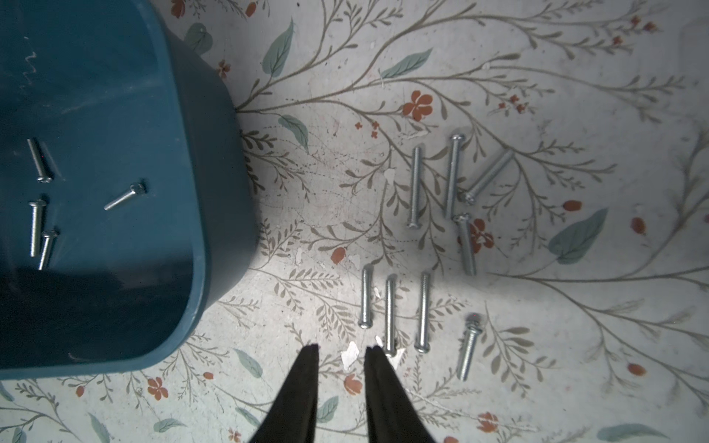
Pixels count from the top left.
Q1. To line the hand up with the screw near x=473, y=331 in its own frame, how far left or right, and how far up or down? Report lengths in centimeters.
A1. right: 7.0 cm / down: 2.6 cm

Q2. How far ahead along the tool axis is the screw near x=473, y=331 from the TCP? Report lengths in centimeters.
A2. about 3.5 cm

